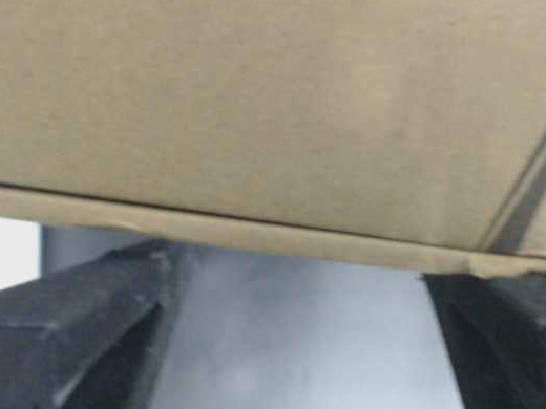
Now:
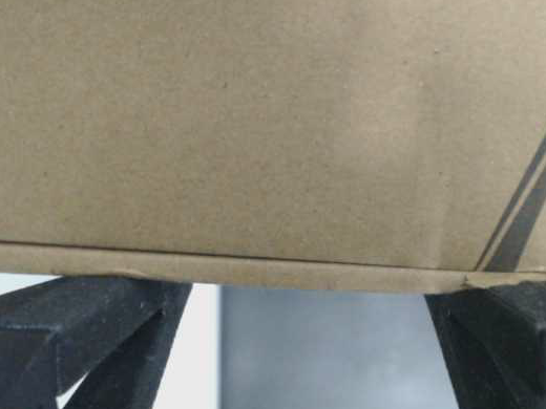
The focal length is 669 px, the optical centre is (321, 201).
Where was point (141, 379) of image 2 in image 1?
on the gripper
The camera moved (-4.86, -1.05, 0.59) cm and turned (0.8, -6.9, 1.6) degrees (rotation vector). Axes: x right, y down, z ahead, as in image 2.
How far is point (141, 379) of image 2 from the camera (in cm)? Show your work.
In image 1: it moves with the camera, so can't triangulate
Estimated depth ≈ 12.7 cm
